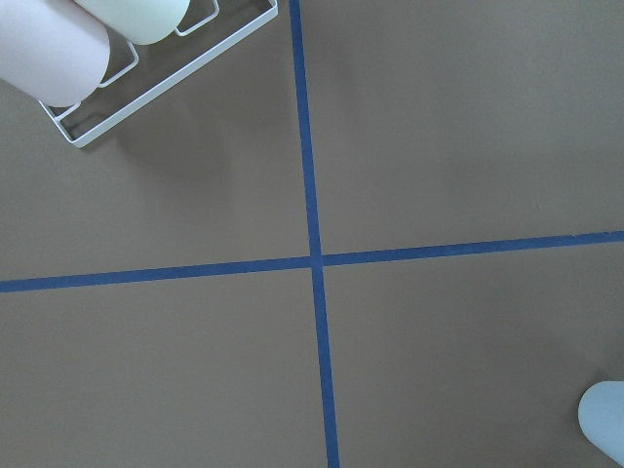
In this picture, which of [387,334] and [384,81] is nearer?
[387,334]

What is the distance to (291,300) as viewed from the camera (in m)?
0.399

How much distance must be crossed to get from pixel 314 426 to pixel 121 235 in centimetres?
23.7

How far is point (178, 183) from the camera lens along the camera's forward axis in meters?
0.409

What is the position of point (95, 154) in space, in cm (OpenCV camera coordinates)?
(-19.7, -7.4, 41.1)

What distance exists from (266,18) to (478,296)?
32.1 cm

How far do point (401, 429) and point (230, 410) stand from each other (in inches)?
5.77

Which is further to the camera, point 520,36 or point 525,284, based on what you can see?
point 520,36

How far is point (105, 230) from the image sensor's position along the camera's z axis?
403 mm

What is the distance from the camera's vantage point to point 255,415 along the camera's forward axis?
38.7cm

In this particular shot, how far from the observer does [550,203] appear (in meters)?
0.413

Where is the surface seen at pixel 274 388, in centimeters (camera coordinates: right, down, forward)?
(-3.3, 13.1, 39.0)

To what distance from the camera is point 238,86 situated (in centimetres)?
42.1

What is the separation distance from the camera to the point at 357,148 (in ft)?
1.363

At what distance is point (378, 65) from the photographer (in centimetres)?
42.5

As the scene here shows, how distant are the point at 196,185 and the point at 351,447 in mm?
265

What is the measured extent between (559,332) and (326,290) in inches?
8.23

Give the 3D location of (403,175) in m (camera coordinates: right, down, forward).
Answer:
(0.083, -0.056, 0.413)

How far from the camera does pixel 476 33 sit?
0.432 metres
